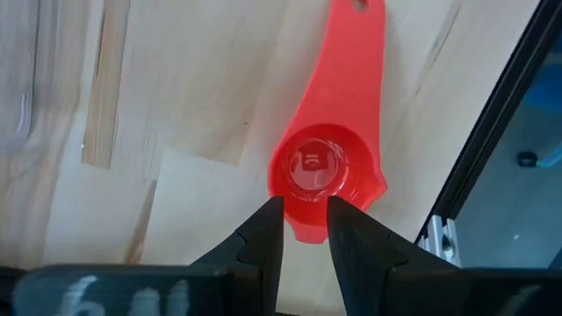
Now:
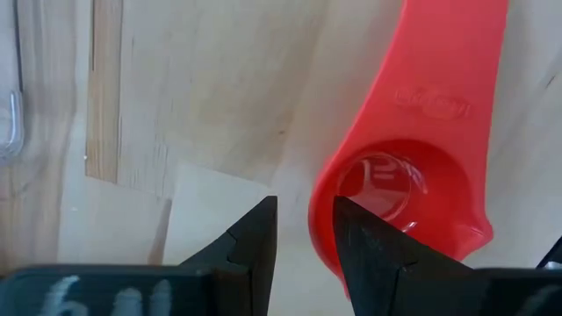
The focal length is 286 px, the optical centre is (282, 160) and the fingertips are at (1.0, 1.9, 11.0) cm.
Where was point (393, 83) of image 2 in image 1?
[320, 87]
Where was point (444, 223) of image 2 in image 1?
[356, 183]
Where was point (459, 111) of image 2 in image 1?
[362, 104]
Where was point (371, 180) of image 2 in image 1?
[307, 156]
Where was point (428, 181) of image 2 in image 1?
[344, 153]
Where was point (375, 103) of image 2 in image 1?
[308, 99]
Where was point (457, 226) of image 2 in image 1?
[365, 185]
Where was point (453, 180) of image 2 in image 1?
[360, 150]
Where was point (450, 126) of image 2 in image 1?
[356, 114]
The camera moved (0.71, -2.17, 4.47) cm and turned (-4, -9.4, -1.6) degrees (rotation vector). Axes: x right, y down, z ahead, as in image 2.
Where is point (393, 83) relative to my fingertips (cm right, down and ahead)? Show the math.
In image 1: (320, 87)
Lens distortion: small
With the camera's turn undone = (320, 87) rotated by (4, 9.4, 1.6) degrees = (373, 64)
Shift in x = 373 − 393 = -20 px
Pixels from centre = 373 − 282 = 91 px
Depth = (focal length × move right − pixels from centre × move ahead) / shift = (286 × 0.71 − 91 × 4.47) / (-20) = (203.06 − 406.77) / (-20) = -203.71 / (-20) = 10.2 cm
Right of the camera = (x − centre x) × depth / focal length = (393 − 282) × 10.2 / 286 = 4.0 cm
Down from the camera = (y − centre y) × depth / focal length = (83 − 160) × 10.2 / 286 = -2.7 cm
From the fingertips = (right, down, depth) − fingertips = (4.0, -2.7, 10.2) − (1.0, 1.9, 11.0) = (3.0, -4.6, -0.8) cm
If I closed now, would that point be between the fingertips? no
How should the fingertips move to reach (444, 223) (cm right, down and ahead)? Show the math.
In image 1: (356, 183)
Lens distortion: small
With the camera's turn undone = (356, 183) rotated by (4, 9.4, 1.6) degrees = (408, 167)
Shift in y = 167 − 223 = -56 px
Pixels from centre = 167 − 160 = 7 px
Depth = (focal length × move down − pixels from centre × move ahead) / shift = (286 × (-2.17) − 7 × 4.47) / (-56) = (-620.62 − 31.29) / (-56) = -651.91 / (-56) = 11.6 cm
Right of the camera = (x − centre x) × depth / focal length = (444 − 282) × 11.6 / 286 = 6.6 cm
Down from the camera = (y − centre y) × depth / focal length = (223 − 160) × 11.6 / 286 = 2.6 cm
From the fingertips = (right, down, depth) − fingertips = (6.6, 2.6, 11.6) − (1.0, 1.9, 11.0) = (5.6, 0.7, 0.6) cm
If I closed now, would that point be between the fingertips? no
